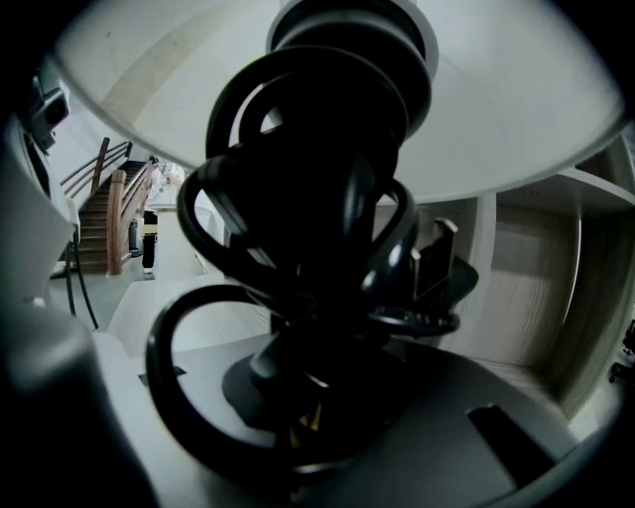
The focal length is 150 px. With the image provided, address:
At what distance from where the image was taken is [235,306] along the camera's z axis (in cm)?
31.8

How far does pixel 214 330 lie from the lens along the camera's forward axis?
0.715ft

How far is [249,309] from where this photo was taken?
315mm

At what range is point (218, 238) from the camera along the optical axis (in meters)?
1.066

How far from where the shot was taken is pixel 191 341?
176 mm

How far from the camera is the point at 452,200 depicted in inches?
7.39

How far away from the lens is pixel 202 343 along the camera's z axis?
0.180 m

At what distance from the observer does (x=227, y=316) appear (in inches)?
10.71

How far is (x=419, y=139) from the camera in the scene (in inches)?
7.99
